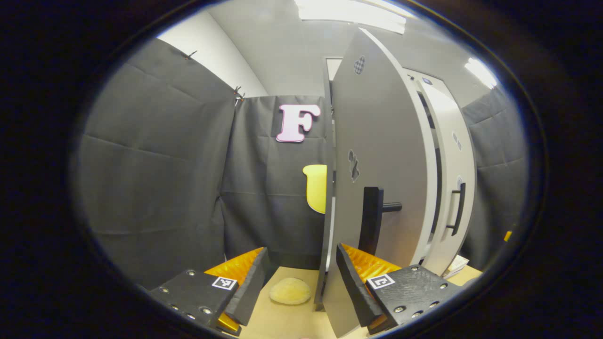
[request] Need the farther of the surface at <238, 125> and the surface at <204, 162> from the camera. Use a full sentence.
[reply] Between the surface at <238, 125> and the surface at <204, 162>, the object deeper in the scene is the surface at <238, 125>.
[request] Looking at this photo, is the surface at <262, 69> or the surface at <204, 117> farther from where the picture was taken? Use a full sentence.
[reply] Of the surface at <262, 69> and the surface at <204, 117>, the more remote from the camera is the surface at <262, 69>.
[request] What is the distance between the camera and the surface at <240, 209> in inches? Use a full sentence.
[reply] Relative to the camera, the surface at <240, 209> sits at a depth of 32.9in.
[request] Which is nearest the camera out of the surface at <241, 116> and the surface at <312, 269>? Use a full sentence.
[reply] Comparing the surface at <241, 116> with the surface at <312, 269>, the nearer to the camera is the surface at <312, 269>.
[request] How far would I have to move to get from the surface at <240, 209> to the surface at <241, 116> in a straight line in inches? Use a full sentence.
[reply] The straight-line distance between the surface at <240, 209> and the surface at <241, 116> is 30.2in.
